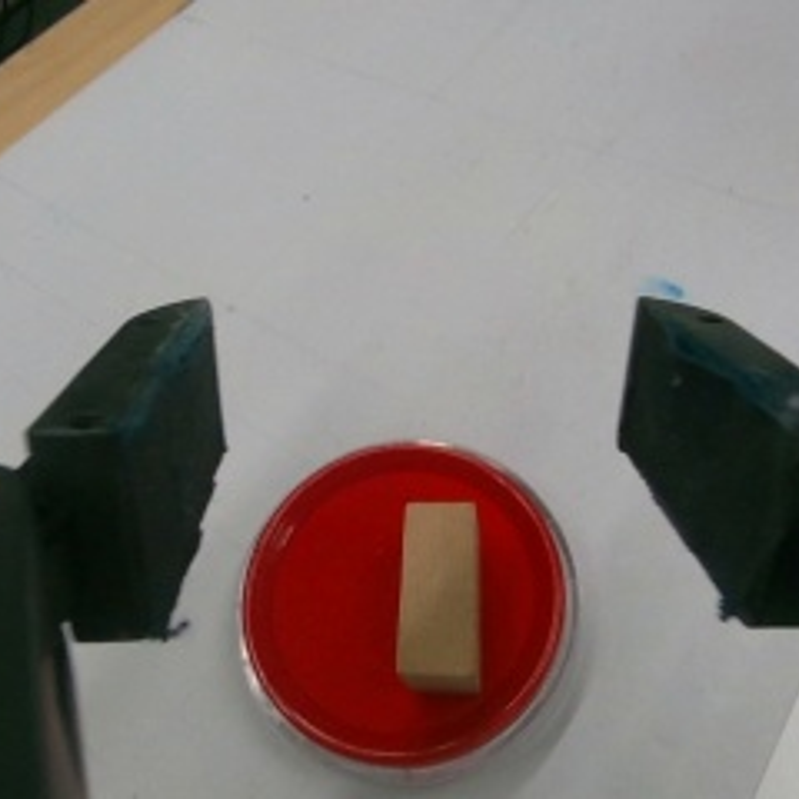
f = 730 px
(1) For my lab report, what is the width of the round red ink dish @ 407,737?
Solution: 8 centimetres
